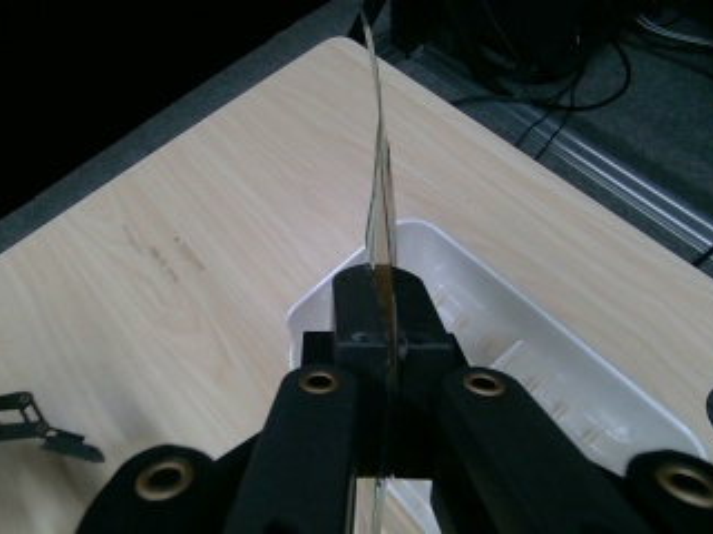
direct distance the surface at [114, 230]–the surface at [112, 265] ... 0.042 m
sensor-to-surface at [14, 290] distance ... 0.449 m
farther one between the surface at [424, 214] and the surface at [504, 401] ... the surface at [424, 214]
